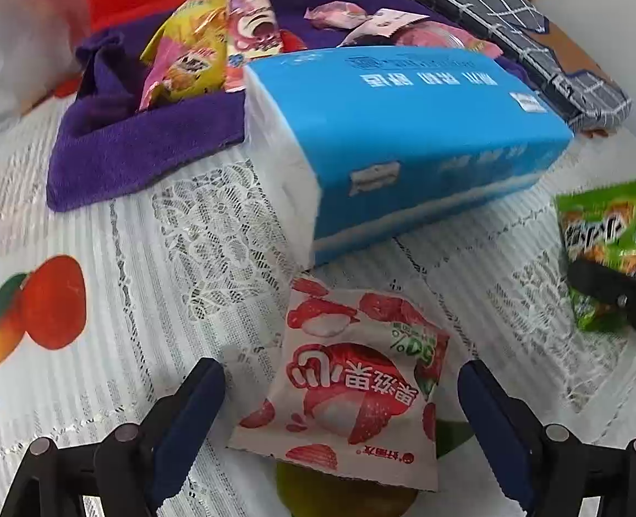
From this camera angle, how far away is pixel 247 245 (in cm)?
14.6

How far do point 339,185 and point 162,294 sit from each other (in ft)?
0.28

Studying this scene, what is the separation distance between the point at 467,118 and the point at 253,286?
11.1cm

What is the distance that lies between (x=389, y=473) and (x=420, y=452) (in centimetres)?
1.3

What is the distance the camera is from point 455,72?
135 millimetres

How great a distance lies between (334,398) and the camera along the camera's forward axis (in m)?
0.10

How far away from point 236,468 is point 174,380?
4.0 cm

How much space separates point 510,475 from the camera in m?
0.06

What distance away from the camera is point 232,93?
0.15m

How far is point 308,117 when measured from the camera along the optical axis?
107 mm

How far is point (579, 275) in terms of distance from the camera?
0.13 metres

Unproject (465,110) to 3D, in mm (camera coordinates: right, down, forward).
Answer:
(59, -62, 120)

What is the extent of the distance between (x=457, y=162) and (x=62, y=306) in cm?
17.9

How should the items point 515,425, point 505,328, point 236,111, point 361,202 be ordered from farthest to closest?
point 236,111
point 505,328
point 361,202
point 515,425

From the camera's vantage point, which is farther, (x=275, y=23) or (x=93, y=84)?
(x=93, y=84)

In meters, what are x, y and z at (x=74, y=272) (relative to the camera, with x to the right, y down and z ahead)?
(-0.118, 0.005, 0.132)

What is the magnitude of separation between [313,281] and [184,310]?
5.4 centimetres

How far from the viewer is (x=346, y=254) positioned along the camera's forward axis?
0.481 ft

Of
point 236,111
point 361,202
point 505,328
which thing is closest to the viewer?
point 361,202

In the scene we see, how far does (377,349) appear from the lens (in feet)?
0.36

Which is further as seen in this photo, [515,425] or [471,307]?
[471,307]

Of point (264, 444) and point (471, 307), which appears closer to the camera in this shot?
point (264, 444)

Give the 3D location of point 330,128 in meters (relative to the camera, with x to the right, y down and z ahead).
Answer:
(0.004, -0.042, 0.105)
